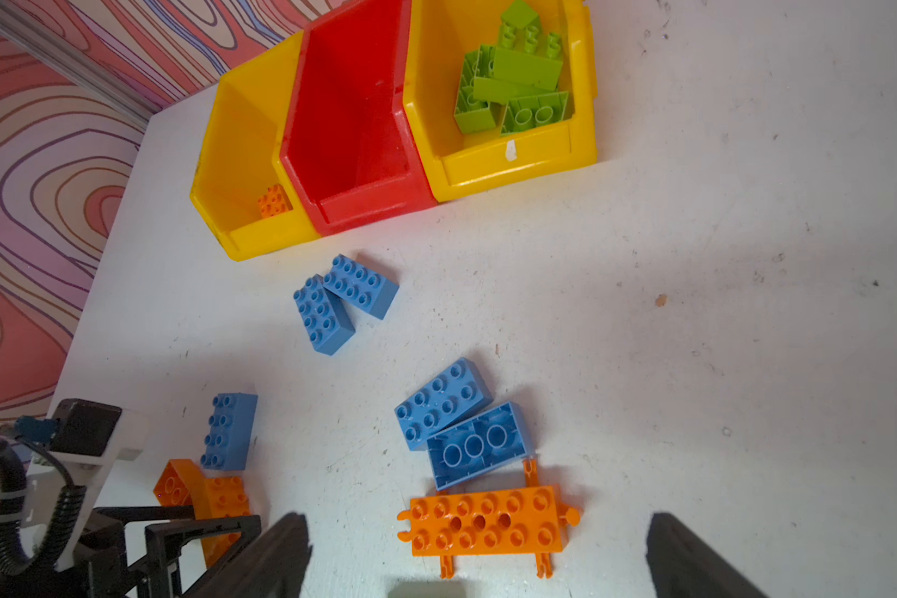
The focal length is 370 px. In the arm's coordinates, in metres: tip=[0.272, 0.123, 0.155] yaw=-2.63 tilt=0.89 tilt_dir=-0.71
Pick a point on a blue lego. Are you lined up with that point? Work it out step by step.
Blue lego: at (455, 395)
Where the gripper would land if lowered straight down: (573, 499)
Offset right in the image: about -0.071 m
Offset up in the image: about 0.058 m
Image right, in the arm's axes = (cos(yaw), sin(yaw)) = (cos(-2.63), sin(-2.63)) = (-0.872, -0.490)
Image up, in the arm's axes = (-sin(yaw), cos(yaw)) = (0.490, -0.872)
Move = offset right * image right + offset up * image up = -0.071 * (-0.872, -0.490) + 0.058 * (0.490, -0.872) = (0.090, -0.016) m
Target = tip + move = (0.272, 0.123) + (0.090, -0.016) = (0.362, 0.107) m
Distance to move = sqrt(0.090^2 + (-0.016)^2) = 0.091 m
Lined up (within 0.02 m)? 0.091 >= 0.02, so no
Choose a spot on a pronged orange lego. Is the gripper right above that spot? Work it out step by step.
Pronged orange lego: at (499, 522)
Where the gripper would land if lowered straight down: (573, 499)
Offset right in the image: about -0.040 m
Offset up in the image: about -0.013 m
Image right, in the arm's axes = (cos(yaw), sin(yaw)) = (cos(-2.63), sin(-2.63)) = (-0.872, -0.490)
Image up, in the arm's axes = (-sin(yaw), cos(yaw)) = (0.490, -0.872)
Move = offset right * image right + offset up * image up = -0.040 * (-0.872, -0.490) + (-0.013) * (0.490, -0.872) = (0.029, 0.031) m
Target = tip + move = (0.272, 0.123) + (0.029, 0.031) = (0.301, 0.154) m
Distance to move = sqrt(0.029^2 + 0.031^2) = 0.042 m
Lined up (within 0.02 m)? 0.042 >= 0.02, so no
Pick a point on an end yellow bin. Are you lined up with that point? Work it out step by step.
End yellow bin: at (237, 168)
Where the gripper would land if lowered straight down: (573, 499)
Offset right in the image: about -0.319 m
Offset up in the image: about 0.292 m
Image right, in the arm's axes = (cos(yaw), sin(yaw)) = (cos(-2.63), sin(-2.63)) = (-0.872, -0.490)
Image up, in the arm's axes = (-sin(yaw), cos(yaw)) = (0.490, -0.872)
Move = offset right * image right + offset up * image up = -0.319 * (-0.872, -0.490) + 0.292 * (0.490, -0.872) = (0.421, -0.098) m
Target = tip + move = (0.272, 0.123) + (0.421, -0.098) = (0.693, 0.025) m
Distance to move = sqrt(0.421^2 + (-0.098)^2) = 0.432 m
Lined up (within 0.02 m)? 0.432 >= 0.02, so no
